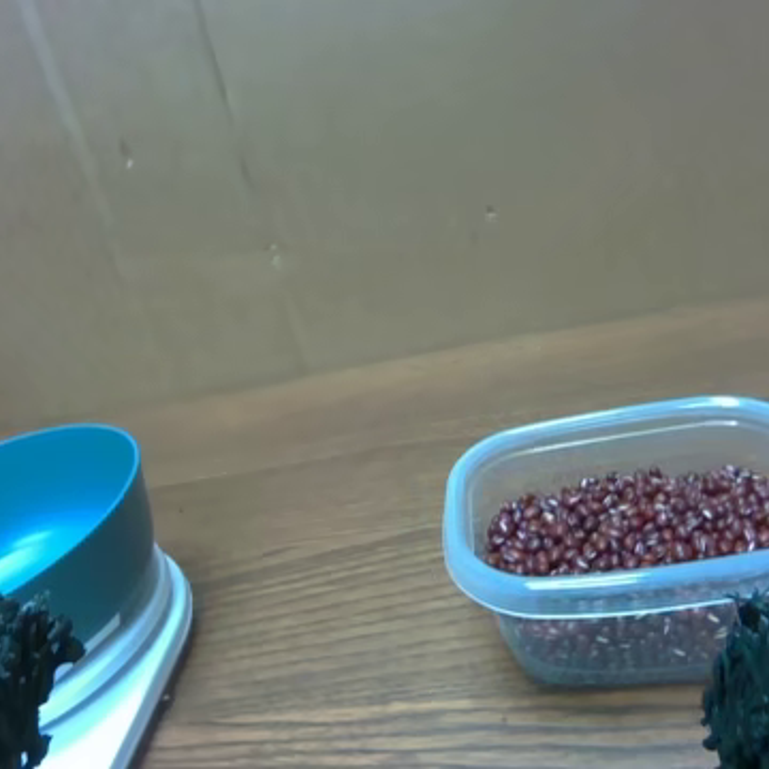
Of the blue bowl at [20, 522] and the white scale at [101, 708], the one closer to the gripper's fingertips is the white scale.
